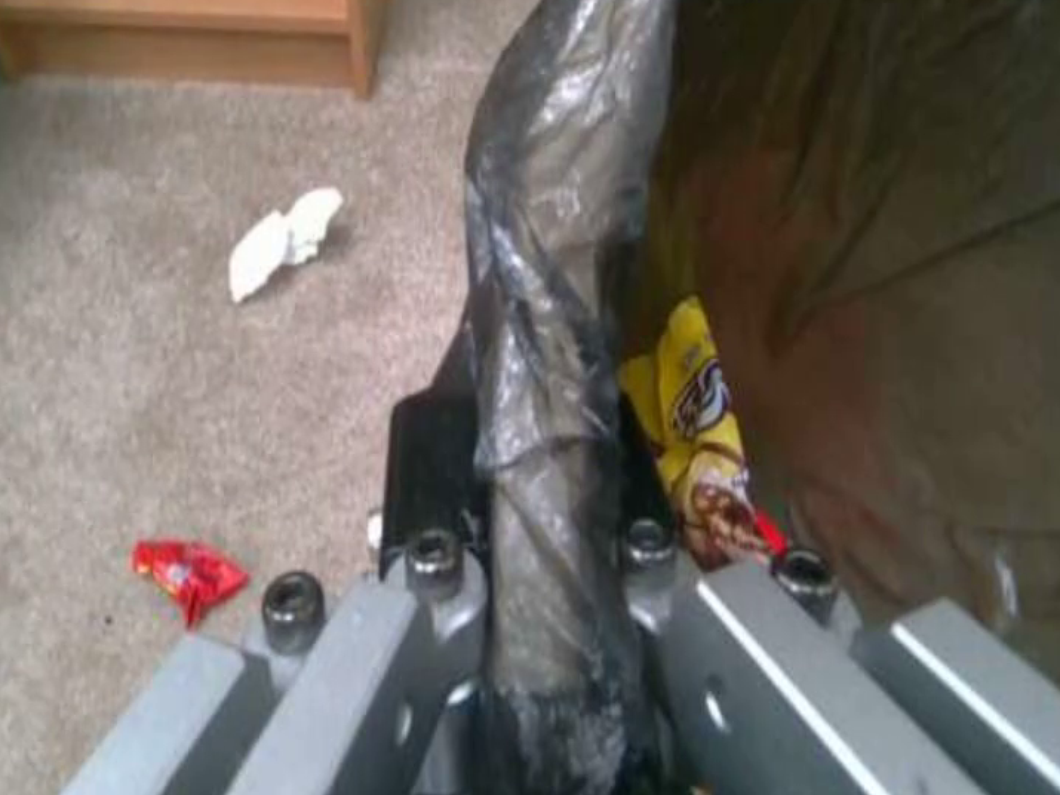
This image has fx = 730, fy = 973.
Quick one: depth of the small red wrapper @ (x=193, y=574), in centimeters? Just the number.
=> 51.2
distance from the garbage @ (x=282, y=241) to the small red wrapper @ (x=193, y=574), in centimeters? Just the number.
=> 23.8
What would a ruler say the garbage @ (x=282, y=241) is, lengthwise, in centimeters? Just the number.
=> 11.0
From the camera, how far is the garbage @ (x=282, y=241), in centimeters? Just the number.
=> 64.8
